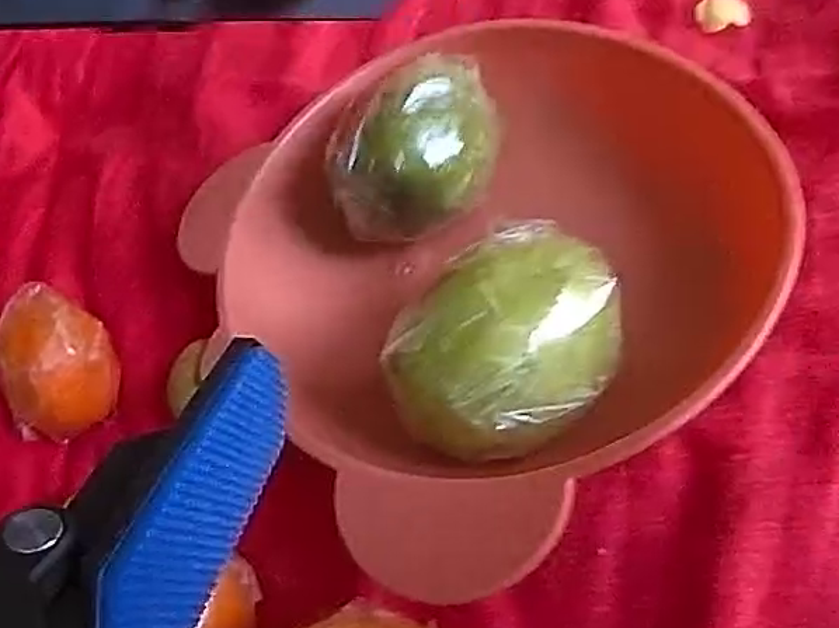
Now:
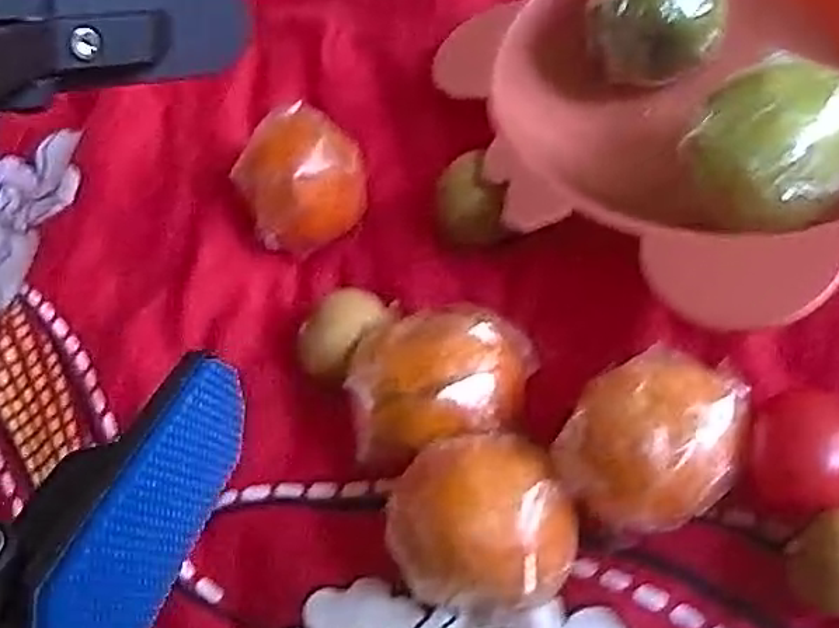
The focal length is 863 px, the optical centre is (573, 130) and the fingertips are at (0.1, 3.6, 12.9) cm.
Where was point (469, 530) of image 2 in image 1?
out of view
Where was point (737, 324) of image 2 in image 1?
[425, 597]
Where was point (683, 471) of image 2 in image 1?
out of view
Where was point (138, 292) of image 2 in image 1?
out of view
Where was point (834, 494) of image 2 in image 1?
out of view
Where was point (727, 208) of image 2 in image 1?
[438, 435]
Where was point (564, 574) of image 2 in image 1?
out of view
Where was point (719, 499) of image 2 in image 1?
out of view
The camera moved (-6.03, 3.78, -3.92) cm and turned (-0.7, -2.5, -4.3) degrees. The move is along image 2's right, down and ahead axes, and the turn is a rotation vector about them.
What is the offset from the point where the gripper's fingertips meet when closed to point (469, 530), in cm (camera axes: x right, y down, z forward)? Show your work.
Match in image 1: out of view, so can't triangulate
Depth: about 15.6 cm
Right of the camera: about -2.0 cm
Down from the camera: about 7.9 cm
Offset = (right, down, depth) - fingertips = (-2.0, 7.9, 15.6) - (0.1, 3.6, 12.9) = (-2.1, 4.3, 2.7) cm
Between the fingers? no
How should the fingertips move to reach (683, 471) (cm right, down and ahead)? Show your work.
Match in image 1: out of view, so can't triangulate
Depth: about 16.1 cm
Right of the camera: about 2.2 cm
Down from the camera: about 6.8 cm
Offset = (right, down, depth) - fingertips = (2.2, 6.8, 16.1) - (0.1, 3.6, 12.9) = (2.1, 3.2, 3.2) cm
Between the fingers? no
